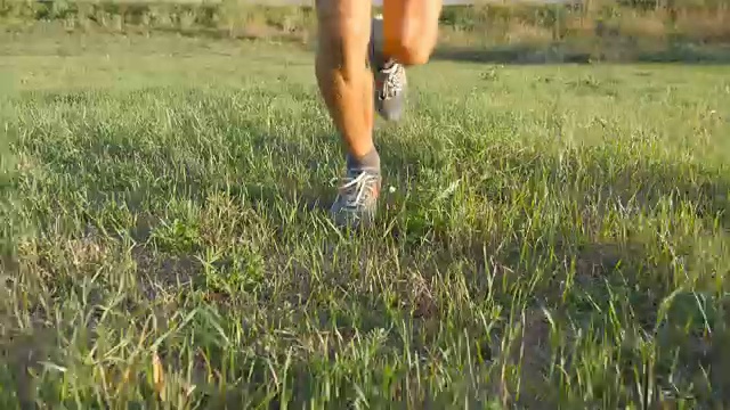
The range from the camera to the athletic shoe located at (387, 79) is 278 cm.
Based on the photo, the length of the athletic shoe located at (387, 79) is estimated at 27 cm.
